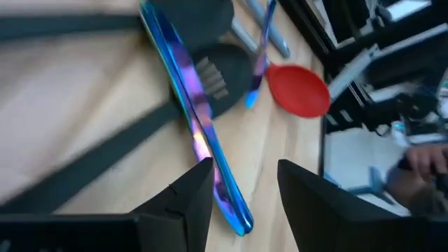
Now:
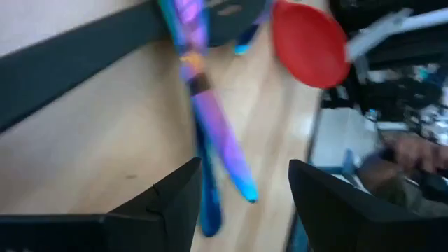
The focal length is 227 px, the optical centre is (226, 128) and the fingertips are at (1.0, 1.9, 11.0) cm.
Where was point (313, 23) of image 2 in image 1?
[298, 76]
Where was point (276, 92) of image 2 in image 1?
[282, 126]
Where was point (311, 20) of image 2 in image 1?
[296, 74]
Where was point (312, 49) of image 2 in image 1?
[302, 91]
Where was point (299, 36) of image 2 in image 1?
[290, 84]
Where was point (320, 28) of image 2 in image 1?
[304, 78]
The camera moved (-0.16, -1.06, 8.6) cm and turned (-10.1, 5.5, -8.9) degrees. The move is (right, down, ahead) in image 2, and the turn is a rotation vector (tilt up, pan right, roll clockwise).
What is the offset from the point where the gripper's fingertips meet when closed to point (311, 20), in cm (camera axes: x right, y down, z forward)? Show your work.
Match in image 1: (296, 74)
Lens distortion: small
Corrected for the turn = (296, 74) rotated by (10.1, -5.5, 8.9) degrees = (287, 42)
Disparity in x = 287 - 311 = -24 px
Pixels from centre = 287 - 226 = 61 px
Depth = (focal length * move right - pixels from centre * move ahead) / disparity = (227 * (-0.16) - 61 * 8.6) / (-24) = (-36.32 - 524.6) / (-24) = -560.92 / (-24) = 23.4 cm
Right of the camera ≈ 8.9 cm
Down from the camera ≈ -11.2 cm
Offset = (right, down, depth) - fingertips = (8.9, -11.2, 23.4) - (1.0, 1.9, 11.0) = (7.9, -13.1, 12.4) cm
Would closing now pinch that exact spot? no
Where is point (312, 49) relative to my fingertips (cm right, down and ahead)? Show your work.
Match in image 1: (302, 91)
Lens distortion: small
Corrected for the turn = (302, 91) rotated by (10.1, -5.5, 8.9) degrees = (289, 61)
Disparity in x = 289 - 312 = -23 px
Pixels from centre = 289 - 226 = 63 px
Depth = (focal length * move right - pixels from centre * move ahead) / disparity = (227 * (-0.16) - 63 * 8.6) / (-23) = (-36.32 - 541.8) / (-23) = -578.12 / (-23) = 25.1 cm
Right of the camera = (x - centre x) * depth / focal length = (312 - 226) * 25.1 / 227 = 9.5 cm
Down from the camera = (y - centre y) * depth / focal length = (49 - 128) * 25.1 / 227 = -8.7 cm
Offset = (right, down, depth) - fingertips = (9.5, -8.7, 25.1) - (1.0, 1.9, 11.0) = (8.5, -10.6, 14.1) cm
Would closing now pinch that exact spot? no
